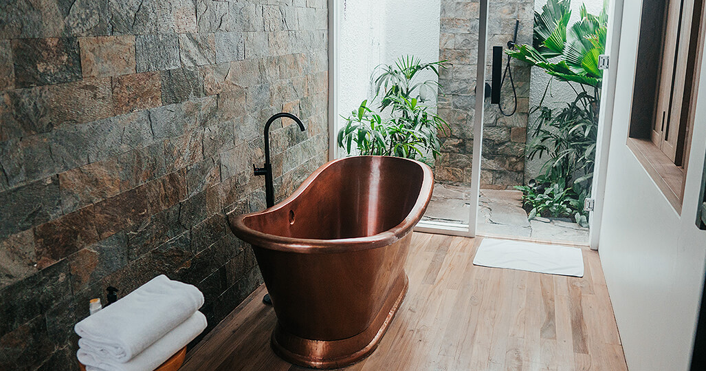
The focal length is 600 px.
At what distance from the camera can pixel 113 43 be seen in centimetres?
213

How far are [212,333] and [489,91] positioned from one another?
231cm

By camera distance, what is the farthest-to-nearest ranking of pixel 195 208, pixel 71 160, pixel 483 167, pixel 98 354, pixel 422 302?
pixel 483 167 > pixel 422 302 > pixel 195 208 > pixel 71 160 > pixel 98 354

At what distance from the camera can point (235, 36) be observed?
9.60ft

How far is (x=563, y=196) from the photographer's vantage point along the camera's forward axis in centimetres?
403

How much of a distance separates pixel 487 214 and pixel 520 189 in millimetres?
298

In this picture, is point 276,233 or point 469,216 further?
point 469,216

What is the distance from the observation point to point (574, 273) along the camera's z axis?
363cm

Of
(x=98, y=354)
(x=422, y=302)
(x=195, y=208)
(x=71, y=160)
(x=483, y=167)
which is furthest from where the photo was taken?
(x=483, y=167)

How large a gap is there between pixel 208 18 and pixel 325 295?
52.6 inches

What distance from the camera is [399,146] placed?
414 centimetres

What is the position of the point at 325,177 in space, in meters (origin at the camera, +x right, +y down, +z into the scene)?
(-0.16, -0.04, 3.38)

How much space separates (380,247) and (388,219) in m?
1.10

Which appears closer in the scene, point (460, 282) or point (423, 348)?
point (423, 348)

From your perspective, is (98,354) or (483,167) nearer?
(98,354)

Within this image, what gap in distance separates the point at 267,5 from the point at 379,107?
4.23 ft

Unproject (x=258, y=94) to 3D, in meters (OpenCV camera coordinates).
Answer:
(-0.50, -0.48, 3.19)

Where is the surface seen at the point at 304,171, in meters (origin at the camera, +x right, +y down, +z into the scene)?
(-0.32, -0.09, 3.92)

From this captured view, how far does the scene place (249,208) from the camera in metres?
3.22

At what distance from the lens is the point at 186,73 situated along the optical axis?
2.57 meters

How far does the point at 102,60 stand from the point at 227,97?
0.86 m

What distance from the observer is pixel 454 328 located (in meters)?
2.97

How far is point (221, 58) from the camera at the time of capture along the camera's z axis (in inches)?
111
